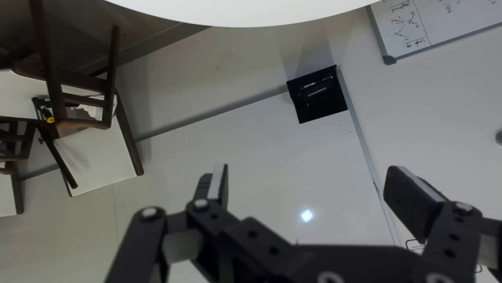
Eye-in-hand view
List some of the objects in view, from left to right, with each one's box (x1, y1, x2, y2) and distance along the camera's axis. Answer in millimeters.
1. brown wooden chair: [0, 0, 120, 129]; 1071 mm
2. brown wooden chair: [0, 117, 37, 162]; 1701 mm
3. brown wooden chair: [37, 92, 144, 197]; 1604 mm
4. whiteboard: [113, 93, 393, 245]; 1256 mm
5. whiteboard: [368, 0, 502, 65]; 1151 mm

